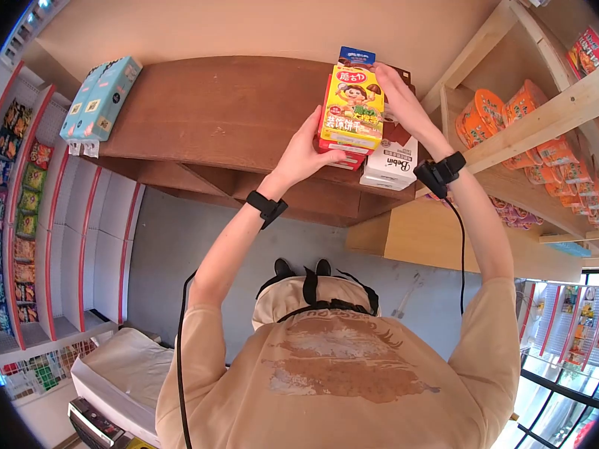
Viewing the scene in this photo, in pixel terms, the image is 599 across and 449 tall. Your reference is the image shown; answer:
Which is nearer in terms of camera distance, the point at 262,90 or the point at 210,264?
the point at 210,264

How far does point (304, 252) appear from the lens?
1.436 m

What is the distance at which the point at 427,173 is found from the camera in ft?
1.081

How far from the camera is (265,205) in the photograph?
1.244 ft

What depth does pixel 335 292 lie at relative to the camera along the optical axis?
50.5cm

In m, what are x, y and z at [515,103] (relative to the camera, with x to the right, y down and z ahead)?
(0.428, -0.240, 0.253)

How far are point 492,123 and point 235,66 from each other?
0.666 meters

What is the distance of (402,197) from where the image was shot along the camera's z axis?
49.1cm

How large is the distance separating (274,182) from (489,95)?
506 mm

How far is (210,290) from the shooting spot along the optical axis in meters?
0.342

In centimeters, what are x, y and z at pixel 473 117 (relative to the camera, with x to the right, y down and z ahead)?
(36.0, -22.2, 33.9)

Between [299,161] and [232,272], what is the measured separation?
0.715 feet

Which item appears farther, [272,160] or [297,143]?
[272,160]

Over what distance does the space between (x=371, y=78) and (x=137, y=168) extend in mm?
1193

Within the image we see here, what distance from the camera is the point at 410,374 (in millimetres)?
223

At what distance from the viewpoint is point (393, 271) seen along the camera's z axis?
1.443m

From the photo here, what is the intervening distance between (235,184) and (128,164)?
2.220 feet

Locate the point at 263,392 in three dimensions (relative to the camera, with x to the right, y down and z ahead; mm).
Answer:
(-41, 181, 198)

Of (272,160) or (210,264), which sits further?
(272,160)

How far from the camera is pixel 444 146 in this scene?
27.8 centimetres

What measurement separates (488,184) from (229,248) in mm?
612
